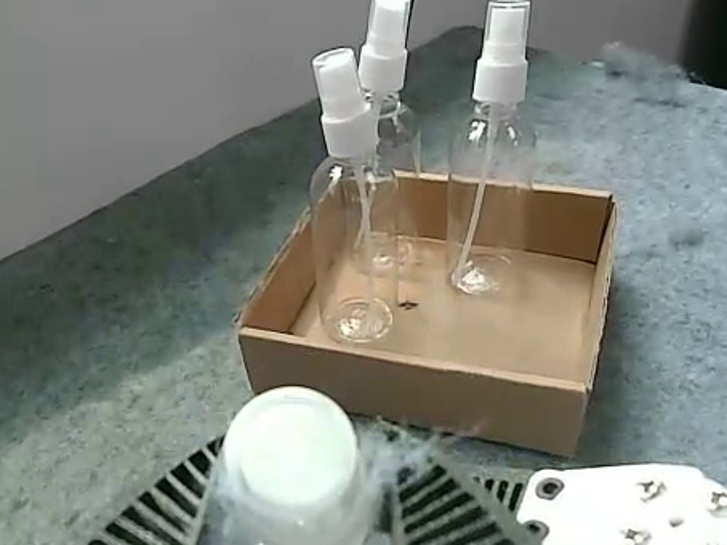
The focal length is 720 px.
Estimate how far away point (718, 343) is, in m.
0.352
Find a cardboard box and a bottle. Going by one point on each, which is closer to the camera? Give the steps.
Cardboard box: pixel (529, 388), depth ≈ 29.0 cm
Bottle: pixel (494, 146), depth ≈ 34.3 cm
Comparison: 29.0 < 34.3
Answer: cardboard box
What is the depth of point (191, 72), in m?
0.515
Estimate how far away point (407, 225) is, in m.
0.438
